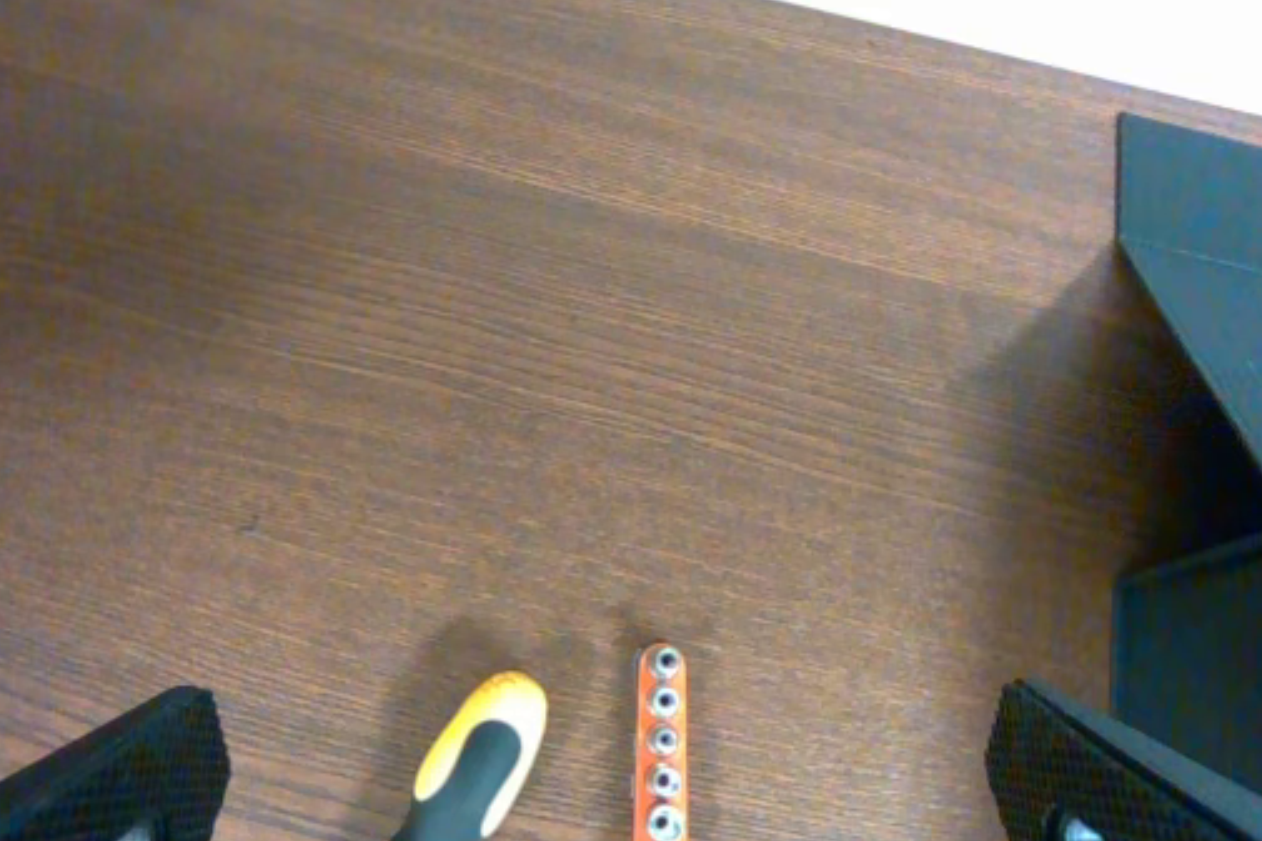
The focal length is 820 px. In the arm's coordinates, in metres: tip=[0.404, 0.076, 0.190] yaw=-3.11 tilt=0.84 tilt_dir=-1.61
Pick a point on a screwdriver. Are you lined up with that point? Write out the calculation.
Screwdriver: pixel (487, 749)
Where the gripper would land, going straight down: (566, 750)
Error right in the picture ≈ -0.025 m
Error up in the picture ≈ 0.000 m
Picture right, in the arm's axes = (cos(yaw), sin(yaw)) = (cos(-3.11), sin(-3.11)) = (-1.000, -0.032)
Picture up, in the arm's axes = (-sin(yaw), cos(yaw)) = (0.032, -1.000)
Move = error right × picture right + error up × picture up = -0.025 × (-1.000, -0.032) + 0.000 × (0.032, -1.000) = (0.025, 0.001) m
Target = tip + move = (0.404, 0.076) + (0.025, 0.001) = (0.429, 0.077) m
Distance to move = √(0.025² + 0.001²) = 0.025 m
Lined up (within 0.02 m)? 0.025 ≥ 0.02, so no
